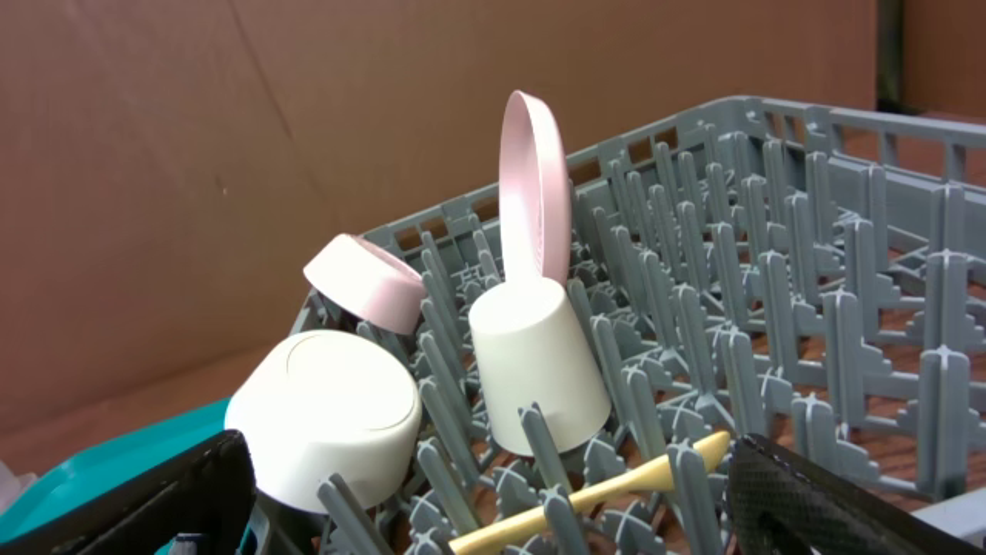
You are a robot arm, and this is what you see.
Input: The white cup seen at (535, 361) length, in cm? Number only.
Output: 10.1
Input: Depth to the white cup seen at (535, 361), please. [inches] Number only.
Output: 10.6
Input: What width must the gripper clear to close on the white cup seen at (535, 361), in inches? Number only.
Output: 2.5
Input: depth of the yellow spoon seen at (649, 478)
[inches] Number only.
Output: 9.7
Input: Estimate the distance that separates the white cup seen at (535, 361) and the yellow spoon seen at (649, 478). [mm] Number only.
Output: 80
